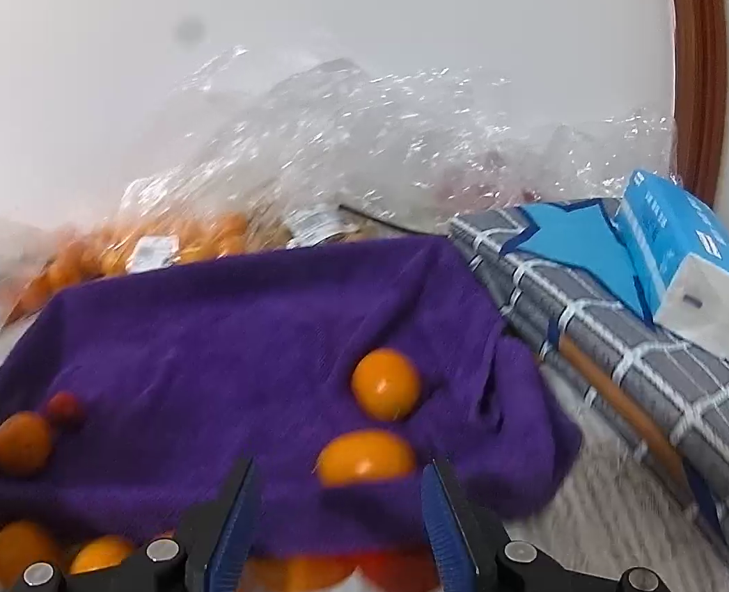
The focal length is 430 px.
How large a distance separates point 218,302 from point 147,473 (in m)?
0.15

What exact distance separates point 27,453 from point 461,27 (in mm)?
524

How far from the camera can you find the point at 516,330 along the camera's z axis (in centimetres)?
26.3

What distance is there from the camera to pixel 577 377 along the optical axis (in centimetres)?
21.3

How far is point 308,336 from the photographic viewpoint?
271 millimetres

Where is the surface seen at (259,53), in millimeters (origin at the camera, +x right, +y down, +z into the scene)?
(-104, -258, 387)

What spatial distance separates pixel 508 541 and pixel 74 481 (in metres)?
0.22

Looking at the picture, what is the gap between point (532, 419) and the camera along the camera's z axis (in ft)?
0.55

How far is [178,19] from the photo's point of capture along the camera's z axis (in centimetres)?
35.5

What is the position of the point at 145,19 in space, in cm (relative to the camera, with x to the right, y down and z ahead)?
(-22.4, -31.0, 34.7)

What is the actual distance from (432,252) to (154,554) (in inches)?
10.43

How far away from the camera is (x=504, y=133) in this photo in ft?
1.35

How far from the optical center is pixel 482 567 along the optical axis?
0.214ft

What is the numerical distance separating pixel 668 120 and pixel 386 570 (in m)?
0.61

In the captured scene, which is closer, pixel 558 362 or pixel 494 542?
pixel 494 542

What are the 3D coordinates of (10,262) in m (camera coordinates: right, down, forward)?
(-0.339, -0.048, 0.311)

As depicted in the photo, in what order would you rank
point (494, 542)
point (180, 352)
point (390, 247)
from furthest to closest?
point (390, 247), point (180, 352), point (494, 542)

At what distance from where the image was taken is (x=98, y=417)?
22.1 centimetres

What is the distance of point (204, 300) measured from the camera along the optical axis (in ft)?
1.02

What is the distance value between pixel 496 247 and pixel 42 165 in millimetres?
515

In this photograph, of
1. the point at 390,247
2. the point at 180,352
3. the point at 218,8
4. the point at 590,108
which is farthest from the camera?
the point at 590,108

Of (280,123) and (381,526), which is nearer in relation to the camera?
(381,526)

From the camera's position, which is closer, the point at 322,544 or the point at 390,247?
the point at 322,544
